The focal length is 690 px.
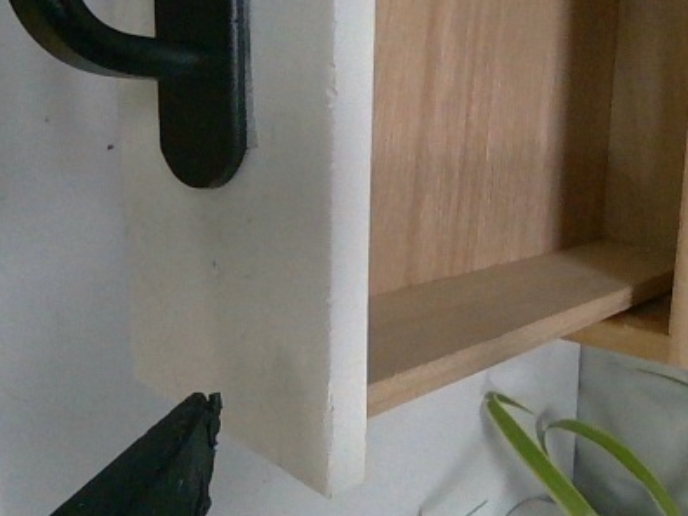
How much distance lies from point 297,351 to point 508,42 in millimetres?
169

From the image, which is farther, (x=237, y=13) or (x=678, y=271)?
(x=678, y=271)

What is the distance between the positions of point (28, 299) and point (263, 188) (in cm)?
18.5

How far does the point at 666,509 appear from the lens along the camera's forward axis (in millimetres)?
465

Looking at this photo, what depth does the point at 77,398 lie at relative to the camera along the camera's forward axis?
0.298m

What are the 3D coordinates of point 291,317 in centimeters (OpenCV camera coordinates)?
(-0.9, 1.1, 13.0)

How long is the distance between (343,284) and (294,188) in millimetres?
19

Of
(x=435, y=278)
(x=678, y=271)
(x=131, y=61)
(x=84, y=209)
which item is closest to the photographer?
(x=131, y=61)

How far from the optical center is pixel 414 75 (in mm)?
219

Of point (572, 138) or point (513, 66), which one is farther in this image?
point (572, 138)

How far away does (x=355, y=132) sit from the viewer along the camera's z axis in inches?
4.59

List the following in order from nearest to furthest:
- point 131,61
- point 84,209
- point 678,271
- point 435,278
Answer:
point 131,61
point 678,271
point 435,278
point 84,209

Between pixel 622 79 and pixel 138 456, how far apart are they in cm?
28.5

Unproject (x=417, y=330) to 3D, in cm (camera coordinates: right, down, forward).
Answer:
(2.1, 2.0, 19.2)

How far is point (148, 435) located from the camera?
0.092 metres

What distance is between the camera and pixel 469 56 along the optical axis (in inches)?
9.31

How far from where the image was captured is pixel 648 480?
0.475m

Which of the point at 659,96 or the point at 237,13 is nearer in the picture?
the point at 237,13

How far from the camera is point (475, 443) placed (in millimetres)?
517

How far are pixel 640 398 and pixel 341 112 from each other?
1.781ft

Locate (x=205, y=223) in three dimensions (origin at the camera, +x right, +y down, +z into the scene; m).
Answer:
(-0.028, -0.007, 0.145)

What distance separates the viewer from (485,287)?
0.769ft

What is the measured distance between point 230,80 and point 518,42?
161 millimetres
